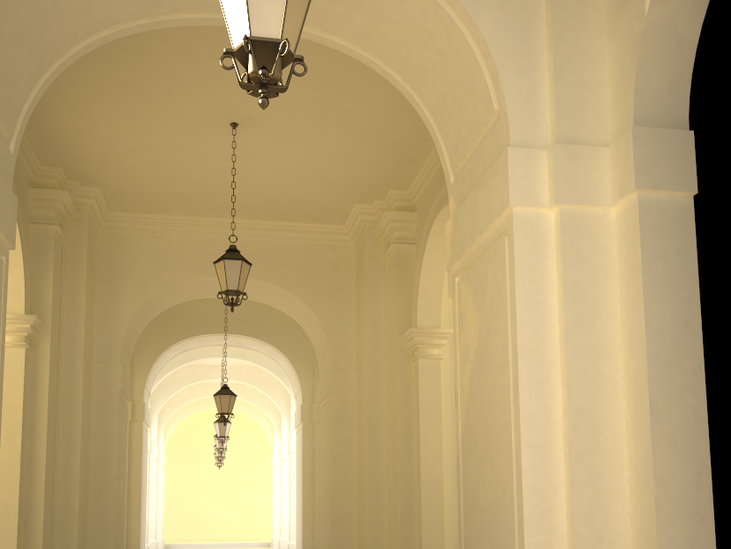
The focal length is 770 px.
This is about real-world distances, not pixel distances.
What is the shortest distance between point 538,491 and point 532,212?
1922mm

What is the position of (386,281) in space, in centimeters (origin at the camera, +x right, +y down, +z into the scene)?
(35, 12, 1298)

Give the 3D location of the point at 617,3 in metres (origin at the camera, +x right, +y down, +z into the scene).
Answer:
(1.74, -1.84, 5.79)

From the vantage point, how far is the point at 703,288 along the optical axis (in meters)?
5.10

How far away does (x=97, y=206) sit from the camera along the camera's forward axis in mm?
12747

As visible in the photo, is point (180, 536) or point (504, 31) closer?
point (504, 31)

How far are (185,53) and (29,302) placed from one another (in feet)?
14.4

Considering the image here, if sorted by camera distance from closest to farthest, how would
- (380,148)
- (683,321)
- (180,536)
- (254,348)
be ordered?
(683,321)
(380,148)
(254,348)
(180,536)

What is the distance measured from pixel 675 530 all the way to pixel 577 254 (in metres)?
1.93

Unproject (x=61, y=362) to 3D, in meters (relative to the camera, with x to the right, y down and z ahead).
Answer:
(-4.65, 1.32, 11.66)

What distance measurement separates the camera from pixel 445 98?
6662mm

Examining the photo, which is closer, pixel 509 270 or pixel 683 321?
pixel 683 321

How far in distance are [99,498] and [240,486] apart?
26883 mm

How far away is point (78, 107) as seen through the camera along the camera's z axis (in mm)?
10238

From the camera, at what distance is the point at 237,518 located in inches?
1477

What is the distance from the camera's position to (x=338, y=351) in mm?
13705

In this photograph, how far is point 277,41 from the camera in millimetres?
3603

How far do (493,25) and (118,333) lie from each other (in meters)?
9.22

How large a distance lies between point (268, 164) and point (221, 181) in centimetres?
98

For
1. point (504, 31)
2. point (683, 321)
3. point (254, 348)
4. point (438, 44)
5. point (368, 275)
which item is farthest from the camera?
point (254, 348)

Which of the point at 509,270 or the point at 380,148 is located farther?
the point at 380,148

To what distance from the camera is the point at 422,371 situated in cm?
1168

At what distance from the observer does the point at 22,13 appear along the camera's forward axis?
5.74 m
